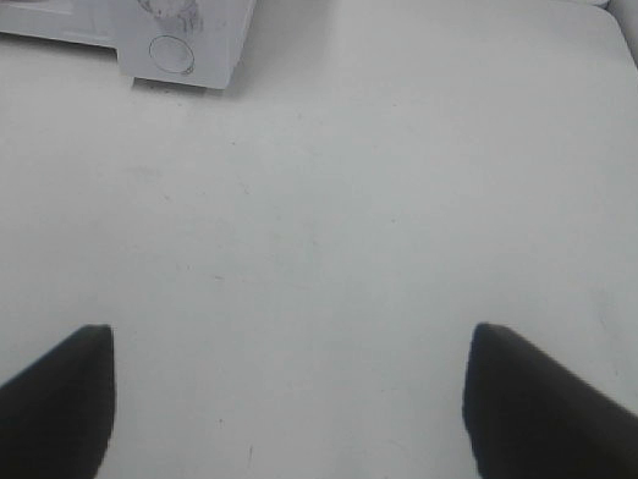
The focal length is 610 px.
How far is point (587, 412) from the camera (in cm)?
8.5
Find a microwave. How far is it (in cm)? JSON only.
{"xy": [169, 4], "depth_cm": 44.1}
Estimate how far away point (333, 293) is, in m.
0.42
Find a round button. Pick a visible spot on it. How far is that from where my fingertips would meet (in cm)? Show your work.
Where the fingertips would meet: pixel (294, 368), depth ≈ 12.0 cm
Round button: pixel (172, 55), depth ≈ 49.6 cm
Ahead = object depth − fingertip depth = 49.6 − 12.0 = 37.6 cm
Right of the fingertips ≈ -9.8 cm
Down from the fingertips ≈ -15.6 cm
Total distance = √(ahead² + right² + down²) = √(37.6² + (-9.8)² + (-15.6)²) = 41.9 cm
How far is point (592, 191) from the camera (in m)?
0.50
